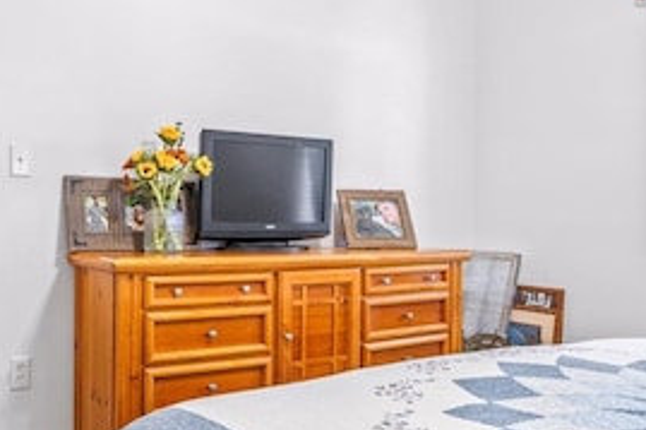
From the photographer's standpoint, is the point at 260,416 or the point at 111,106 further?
the point at 111,106

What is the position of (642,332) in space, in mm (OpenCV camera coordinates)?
(1371, 517, 3293)

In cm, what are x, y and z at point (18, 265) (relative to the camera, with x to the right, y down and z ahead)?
(-114, 19, 247)

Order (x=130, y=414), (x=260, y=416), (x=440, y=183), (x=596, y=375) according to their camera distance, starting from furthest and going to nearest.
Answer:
(x=440, y=183) > (x=130, y=414) > (x=596, y=375) > (x=260, y=416)

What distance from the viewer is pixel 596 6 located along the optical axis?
11.5ft

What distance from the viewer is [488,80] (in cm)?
398

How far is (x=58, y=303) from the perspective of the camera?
2.57 m

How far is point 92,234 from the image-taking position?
8.58ft

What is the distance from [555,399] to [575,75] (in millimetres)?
2533

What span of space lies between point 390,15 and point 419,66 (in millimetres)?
312

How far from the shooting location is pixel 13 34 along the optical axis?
246cm

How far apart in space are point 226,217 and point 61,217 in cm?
67

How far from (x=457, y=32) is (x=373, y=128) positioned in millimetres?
831

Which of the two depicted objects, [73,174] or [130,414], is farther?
[73,174]

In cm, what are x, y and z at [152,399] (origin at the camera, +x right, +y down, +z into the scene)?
(-57, 61, 226)

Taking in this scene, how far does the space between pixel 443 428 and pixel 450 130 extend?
2.89 meters

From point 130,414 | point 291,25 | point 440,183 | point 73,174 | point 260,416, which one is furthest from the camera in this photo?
point 440,183

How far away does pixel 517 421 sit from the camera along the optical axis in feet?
4.14

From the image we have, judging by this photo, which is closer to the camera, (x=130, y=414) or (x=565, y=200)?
(x=130, y=414)

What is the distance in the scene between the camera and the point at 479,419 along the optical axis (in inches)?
50.0

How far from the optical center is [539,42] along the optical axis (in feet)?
12.3

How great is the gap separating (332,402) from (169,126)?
1.71m

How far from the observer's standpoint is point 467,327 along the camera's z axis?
148 inches
